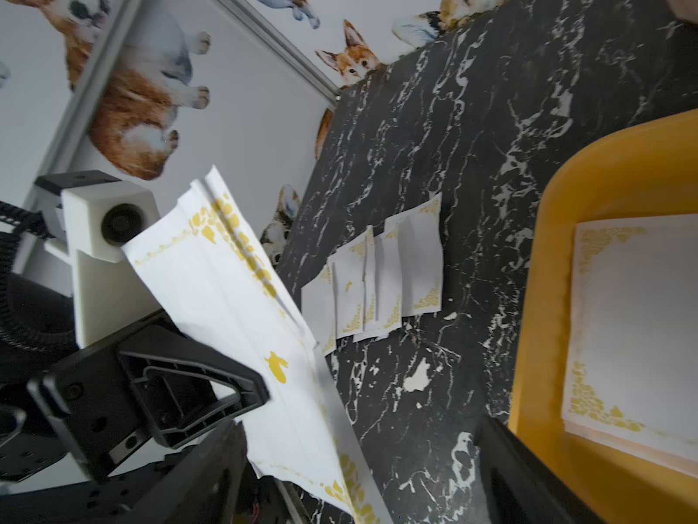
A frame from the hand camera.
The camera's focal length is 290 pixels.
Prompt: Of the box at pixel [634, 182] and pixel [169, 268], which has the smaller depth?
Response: pixel [169, 268]

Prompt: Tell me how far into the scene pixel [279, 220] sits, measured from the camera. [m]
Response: 0.763 metres

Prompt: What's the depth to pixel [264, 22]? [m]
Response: 0.655 metres

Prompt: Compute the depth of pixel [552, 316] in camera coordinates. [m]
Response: 0.209 metres

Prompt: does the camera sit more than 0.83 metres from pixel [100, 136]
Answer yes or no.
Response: no

